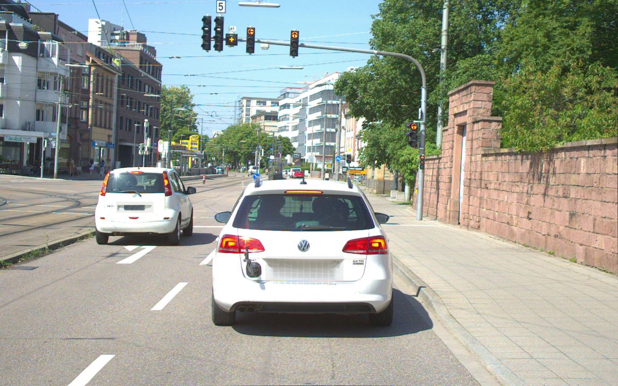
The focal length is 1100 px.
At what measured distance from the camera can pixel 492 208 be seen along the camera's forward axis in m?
27.1

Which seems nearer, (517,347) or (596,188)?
(517,347)

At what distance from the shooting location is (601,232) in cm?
1690

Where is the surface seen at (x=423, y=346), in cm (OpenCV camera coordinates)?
(104, 140, 988)

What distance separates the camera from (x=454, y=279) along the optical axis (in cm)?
1498

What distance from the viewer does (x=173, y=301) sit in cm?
1306

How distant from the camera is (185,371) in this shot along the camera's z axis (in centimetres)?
867

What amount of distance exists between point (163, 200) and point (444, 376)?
1425cm

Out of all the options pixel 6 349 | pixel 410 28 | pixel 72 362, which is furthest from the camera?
pixel 410 28

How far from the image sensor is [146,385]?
7961mm

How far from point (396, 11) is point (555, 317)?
40113 mm

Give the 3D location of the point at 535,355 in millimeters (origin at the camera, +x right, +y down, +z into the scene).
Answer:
(1924, 1396, 9279)

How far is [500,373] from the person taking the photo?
8.45 m

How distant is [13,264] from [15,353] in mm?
8150

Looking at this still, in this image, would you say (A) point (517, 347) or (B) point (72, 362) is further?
(A) point (517, 347)

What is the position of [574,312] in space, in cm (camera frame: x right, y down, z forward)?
(288, 132, 1186)

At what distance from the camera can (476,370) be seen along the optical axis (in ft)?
28.4

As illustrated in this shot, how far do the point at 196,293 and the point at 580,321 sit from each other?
494 cm

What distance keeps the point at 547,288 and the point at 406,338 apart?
417cm

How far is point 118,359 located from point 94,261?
9728mm

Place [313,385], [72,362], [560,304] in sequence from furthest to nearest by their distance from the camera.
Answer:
[560,304]
[72,362]
[313,385]

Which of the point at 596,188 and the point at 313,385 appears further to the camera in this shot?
the point at 596,188

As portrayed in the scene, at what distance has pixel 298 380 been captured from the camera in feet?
26.8
